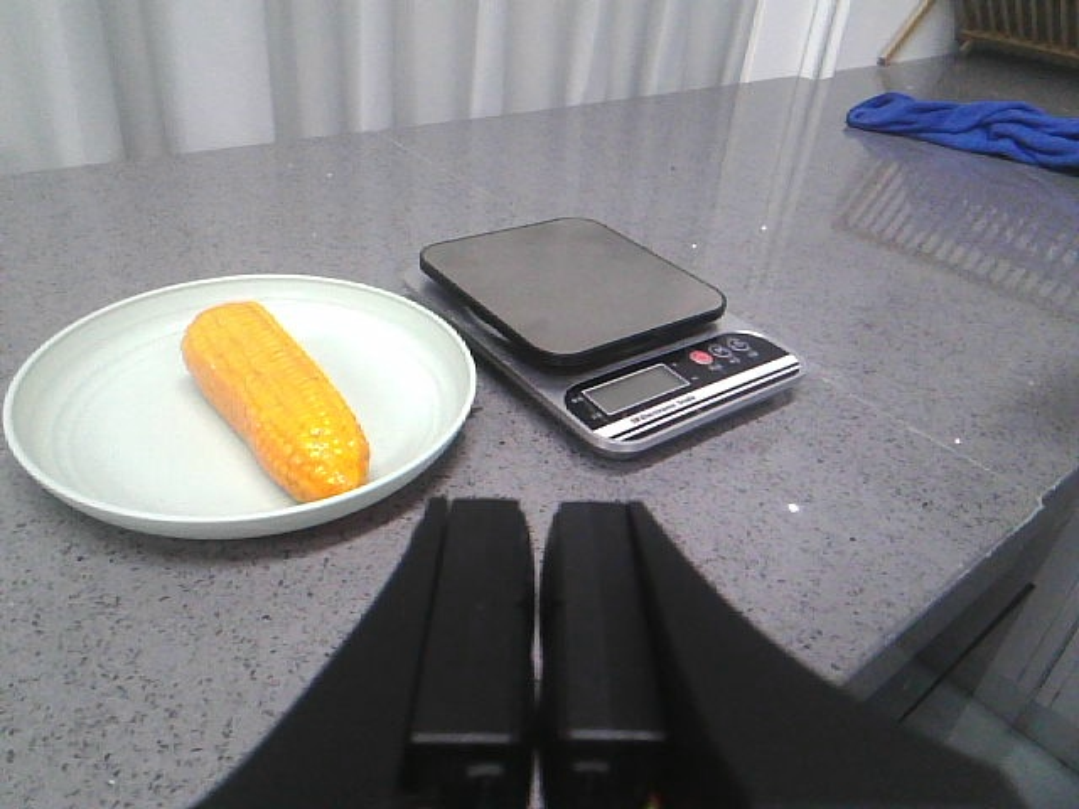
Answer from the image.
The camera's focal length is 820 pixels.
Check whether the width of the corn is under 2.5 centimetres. No.
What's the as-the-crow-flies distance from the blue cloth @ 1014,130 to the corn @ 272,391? 90.3 centimetres.
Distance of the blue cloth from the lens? 92.6 centimetres.
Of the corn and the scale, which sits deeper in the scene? The scale.
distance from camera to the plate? 37.3 centimetres.
